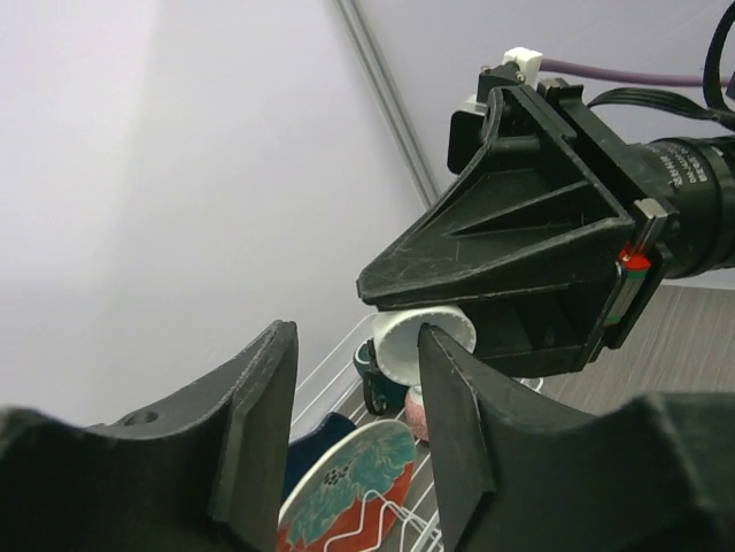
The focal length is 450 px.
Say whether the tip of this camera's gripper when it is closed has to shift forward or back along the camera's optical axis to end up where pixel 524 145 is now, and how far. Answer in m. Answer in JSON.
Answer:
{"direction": "forward", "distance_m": 0.023}

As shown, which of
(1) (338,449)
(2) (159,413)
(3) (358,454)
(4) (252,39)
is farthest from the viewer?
(4) (252,39)

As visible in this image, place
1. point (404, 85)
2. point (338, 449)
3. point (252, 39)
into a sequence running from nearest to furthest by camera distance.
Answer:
1. point (338, 449)
2. point (252, 39)
3. point (404, 85)

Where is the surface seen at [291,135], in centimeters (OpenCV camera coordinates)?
(-12.2, -22.6, 71.1)

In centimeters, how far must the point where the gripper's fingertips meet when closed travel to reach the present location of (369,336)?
69.6

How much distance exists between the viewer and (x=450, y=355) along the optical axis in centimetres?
11.1

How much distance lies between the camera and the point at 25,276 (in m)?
0.50

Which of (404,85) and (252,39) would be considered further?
(404,85)

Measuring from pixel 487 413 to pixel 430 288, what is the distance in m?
0.07

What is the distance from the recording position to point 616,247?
0.14 m

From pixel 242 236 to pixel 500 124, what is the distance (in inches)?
21.19

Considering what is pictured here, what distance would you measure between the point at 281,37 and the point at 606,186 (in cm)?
66.4

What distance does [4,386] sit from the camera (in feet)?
1.63

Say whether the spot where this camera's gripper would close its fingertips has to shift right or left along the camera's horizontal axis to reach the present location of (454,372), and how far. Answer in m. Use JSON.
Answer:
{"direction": "right", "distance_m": 0.022}

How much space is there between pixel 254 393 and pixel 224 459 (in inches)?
0.79

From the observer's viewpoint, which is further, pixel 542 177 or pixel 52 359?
pixel 52 359

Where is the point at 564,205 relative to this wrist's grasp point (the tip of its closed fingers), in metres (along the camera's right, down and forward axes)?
(0.070, -0.043, 0.003)

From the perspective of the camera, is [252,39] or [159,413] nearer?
[159,413]

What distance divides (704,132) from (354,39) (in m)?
0.55

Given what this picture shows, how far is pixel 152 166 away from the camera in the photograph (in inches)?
22.93

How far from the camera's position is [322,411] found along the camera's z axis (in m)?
0.75

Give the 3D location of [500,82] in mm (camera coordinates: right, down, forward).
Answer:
(66, -98, 224)

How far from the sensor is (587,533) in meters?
0.05

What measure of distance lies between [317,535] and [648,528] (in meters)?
0.49

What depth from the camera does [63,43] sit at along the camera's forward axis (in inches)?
20.12

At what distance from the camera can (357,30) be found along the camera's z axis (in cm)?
76.2

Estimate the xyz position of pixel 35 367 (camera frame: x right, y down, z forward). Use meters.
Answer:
(-0.385, 0.102, 0.514)
